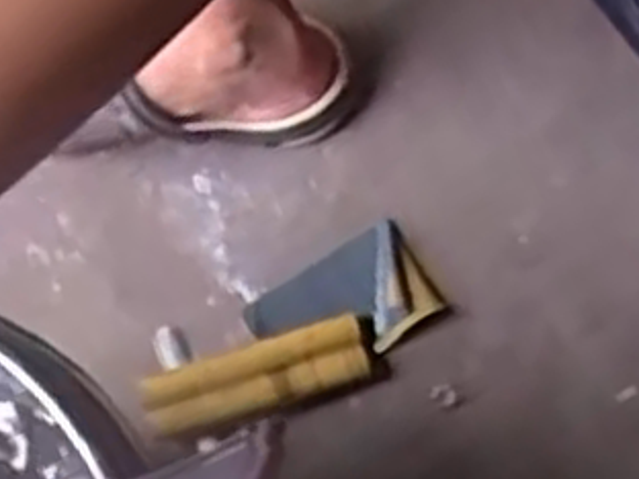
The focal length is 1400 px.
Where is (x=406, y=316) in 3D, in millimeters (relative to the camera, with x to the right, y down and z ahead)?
(55, 48, 874)

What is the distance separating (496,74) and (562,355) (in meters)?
0.196

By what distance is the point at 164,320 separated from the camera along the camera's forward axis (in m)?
0.897

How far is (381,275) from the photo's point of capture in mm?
884

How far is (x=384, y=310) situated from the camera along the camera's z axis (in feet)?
2.866

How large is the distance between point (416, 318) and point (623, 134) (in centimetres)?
18.7

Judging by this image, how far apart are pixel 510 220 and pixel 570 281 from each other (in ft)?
0.189

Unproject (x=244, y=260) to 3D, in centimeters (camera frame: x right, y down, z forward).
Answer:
(-4.8, 1.4, 90.1)

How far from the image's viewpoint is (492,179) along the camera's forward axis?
0.914 meters

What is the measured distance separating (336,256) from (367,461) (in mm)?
133

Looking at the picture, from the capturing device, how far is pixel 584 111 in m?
0.922

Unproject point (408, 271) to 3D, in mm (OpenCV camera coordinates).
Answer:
(57, 20, 890)

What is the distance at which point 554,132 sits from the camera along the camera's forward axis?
0.920m

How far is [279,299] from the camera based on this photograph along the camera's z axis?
88.2 cm

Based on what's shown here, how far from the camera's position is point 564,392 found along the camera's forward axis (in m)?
0.863

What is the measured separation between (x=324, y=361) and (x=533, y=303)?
0.450ft

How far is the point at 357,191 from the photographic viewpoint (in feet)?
2.991

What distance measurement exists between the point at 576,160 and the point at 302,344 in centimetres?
22.0
